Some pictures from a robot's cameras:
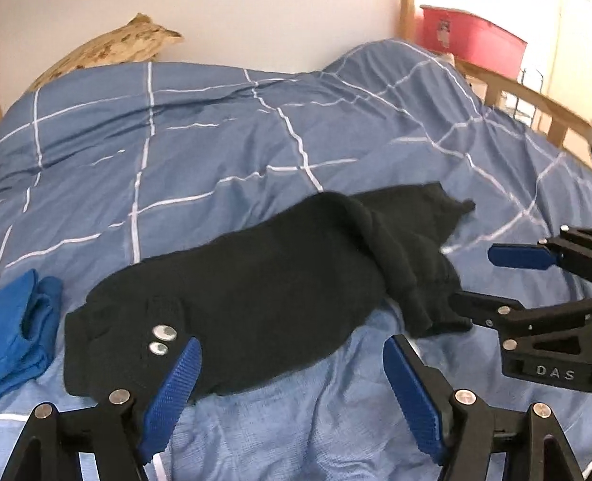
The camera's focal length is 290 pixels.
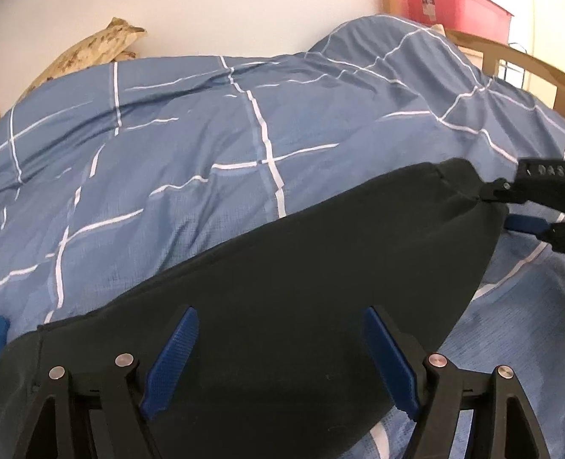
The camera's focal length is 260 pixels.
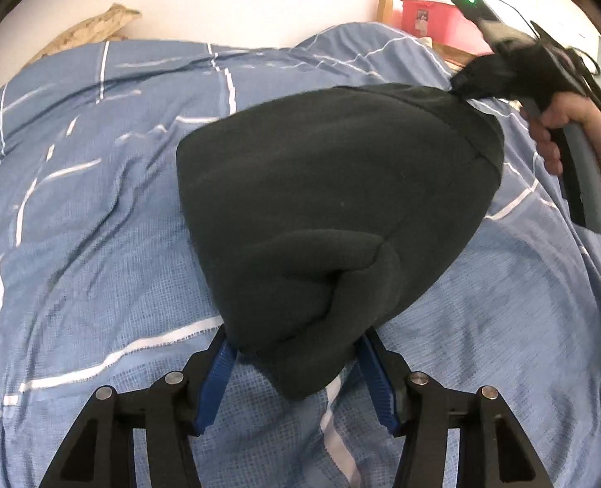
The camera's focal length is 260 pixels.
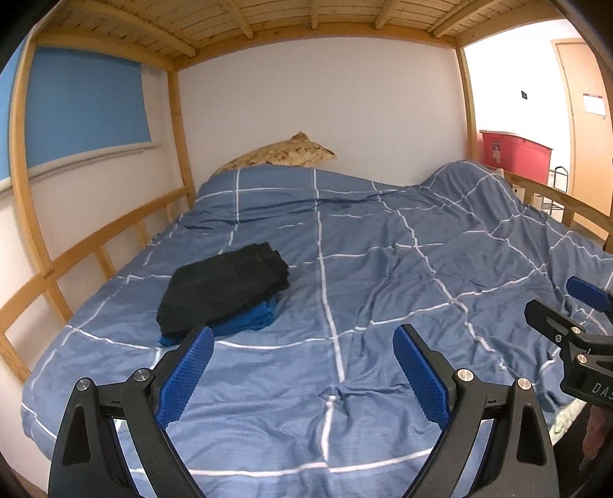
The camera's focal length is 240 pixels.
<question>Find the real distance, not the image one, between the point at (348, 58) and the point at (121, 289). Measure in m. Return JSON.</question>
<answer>{"answer_m": 1.592}</answer>
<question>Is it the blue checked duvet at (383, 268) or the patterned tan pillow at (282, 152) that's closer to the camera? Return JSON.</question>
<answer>{"answer": "blue checked duvet"}</answer>
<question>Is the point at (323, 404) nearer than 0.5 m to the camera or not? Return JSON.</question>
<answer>{"answer": true}</answer>
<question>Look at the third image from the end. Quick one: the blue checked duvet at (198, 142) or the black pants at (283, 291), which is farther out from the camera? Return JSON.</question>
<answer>{"answer": "blue checked duvet"}</answer>
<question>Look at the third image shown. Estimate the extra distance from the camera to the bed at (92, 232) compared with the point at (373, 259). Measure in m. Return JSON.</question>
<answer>{"answer_m": 0.067}</answer>
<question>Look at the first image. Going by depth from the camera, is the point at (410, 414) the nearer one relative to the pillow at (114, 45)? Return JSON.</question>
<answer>{"answer": true}</answer>
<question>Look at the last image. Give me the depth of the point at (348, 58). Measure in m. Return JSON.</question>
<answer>{"answer_m": 1.066}</answer>
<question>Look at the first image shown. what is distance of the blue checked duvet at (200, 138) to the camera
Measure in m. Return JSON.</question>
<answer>{"answer_m": 0.565}</answer>
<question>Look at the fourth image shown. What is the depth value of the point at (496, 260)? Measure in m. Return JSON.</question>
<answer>{"answer_m": 0.522}</answer>
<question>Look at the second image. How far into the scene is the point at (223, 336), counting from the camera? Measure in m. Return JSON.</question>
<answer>{"answer_m": 0.145}</answer>
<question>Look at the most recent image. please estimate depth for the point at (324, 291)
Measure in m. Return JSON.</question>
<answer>{"answer_m": 0.534}</answer>
